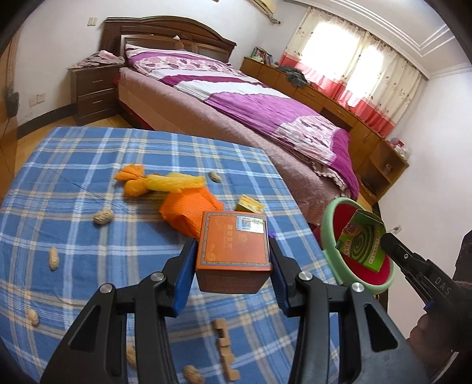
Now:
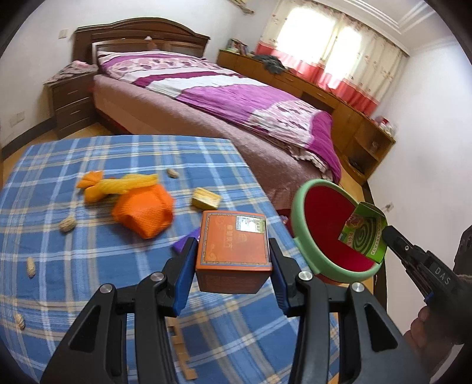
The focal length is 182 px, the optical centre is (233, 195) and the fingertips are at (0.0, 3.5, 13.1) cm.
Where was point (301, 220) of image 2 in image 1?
[330, 235]
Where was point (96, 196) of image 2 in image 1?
[140, 191]
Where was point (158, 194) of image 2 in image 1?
[208, 197]
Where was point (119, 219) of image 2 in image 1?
[167, 217]
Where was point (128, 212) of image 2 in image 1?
[180, 212]
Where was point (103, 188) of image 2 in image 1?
[152, 183]
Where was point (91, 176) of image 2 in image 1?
[132, 169]
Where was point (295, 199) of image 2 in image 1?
[324, 215]
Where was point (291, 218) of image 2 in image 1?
[319, 231]
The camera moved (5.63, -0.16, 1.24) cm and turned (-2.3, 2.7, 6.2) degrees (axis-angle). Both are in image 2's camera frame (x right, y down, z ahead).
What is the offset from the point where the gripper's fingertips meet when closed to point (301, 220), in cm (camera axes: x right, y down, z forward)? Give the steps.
Match in image 1: (330, 235)
Lens distortion: too large to triangulate
Depth by eye ≈ 29.9 cm
Right of the camera ≈ 11.7 cm
Down from the camera ≈ 4.4 cm
Offset = (right, down, depth) - fingertips = (11.7, 4.4, 29.9) - (0.0, 3.5, 13.1) = (11.7, 0.9, 16.8) cm
Between the fingers? no
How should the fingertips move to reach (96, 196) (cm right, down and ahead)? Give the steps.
Match in image 1: (140, 191)
Lens distortion: too large to triangulate
Depth by eye ≈ 20.3 cm
Right of the camera ≈ -19.4 cm
Down from the camera ≈ 0.2 cm
Offset = (right, down, depth) - fingertips = (-19.4, 0.2, 20.3) - (0.0, 3.5, 13.1) = (-19.4, -3.3, 7.2) cm
Between the fingers? no
